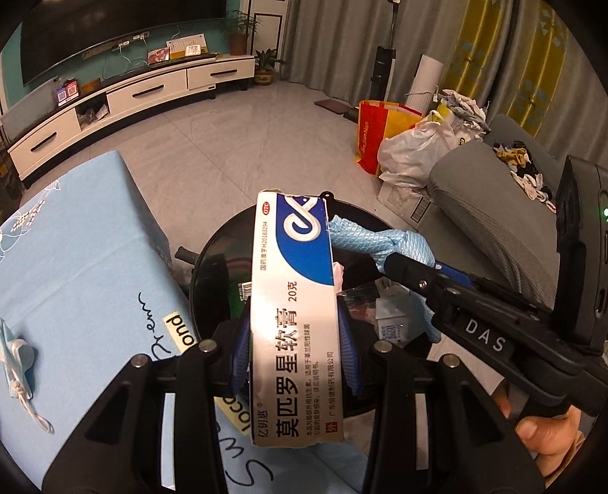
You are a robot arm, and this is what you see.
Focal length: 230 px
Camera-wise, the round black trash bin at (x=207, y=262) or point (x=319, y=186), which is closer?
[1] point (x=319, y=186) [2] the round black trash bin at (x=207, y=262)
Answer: [2]
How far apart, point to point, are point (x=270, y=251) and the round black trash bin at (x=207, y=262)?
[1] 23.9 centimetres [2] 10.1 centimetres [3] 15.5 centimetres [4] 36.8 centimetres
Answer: [2]
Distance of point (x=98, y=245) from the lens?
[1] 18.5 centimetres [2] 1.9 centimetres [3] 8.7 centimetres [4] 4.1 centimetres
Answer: [1]
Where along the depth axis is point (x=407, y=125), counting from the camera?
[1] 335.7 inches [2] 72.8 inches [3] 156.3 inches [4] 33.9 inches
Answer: [4]
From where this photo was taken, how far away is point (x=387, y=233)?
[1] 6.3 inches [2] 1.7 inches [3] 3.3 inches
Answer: [1]
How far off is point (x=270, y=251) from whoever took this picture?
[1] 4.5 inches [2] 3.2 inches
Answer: [1]
